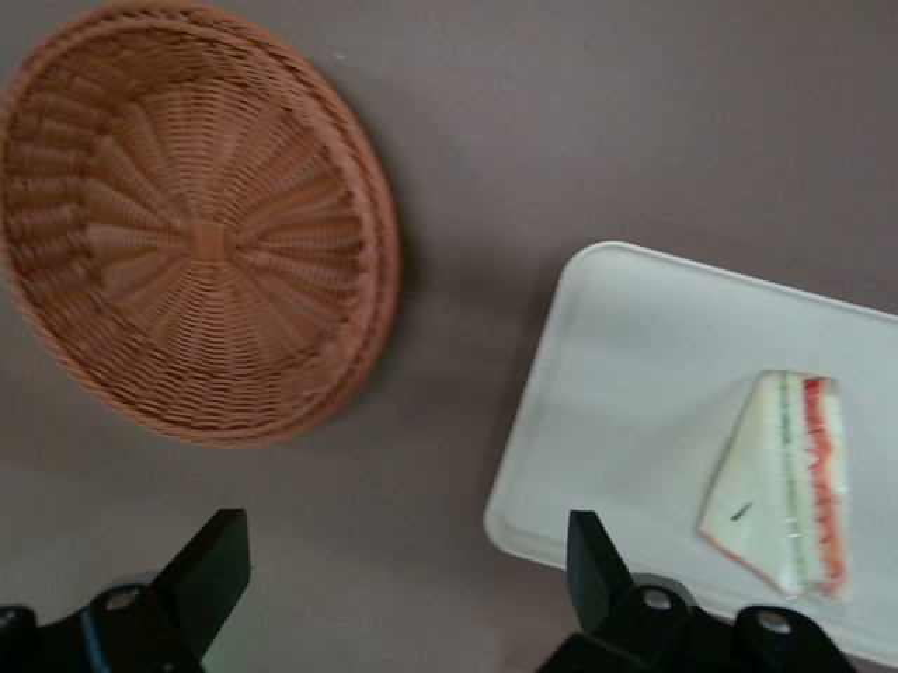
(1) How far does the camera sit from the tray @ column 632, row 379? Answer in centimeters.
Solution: 39.8 cm
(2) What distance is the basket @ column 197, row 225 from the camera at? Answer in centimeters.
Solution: 39.5 cm
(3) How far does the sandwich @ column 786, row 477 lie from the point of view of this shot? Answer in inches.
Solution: 15.2 in
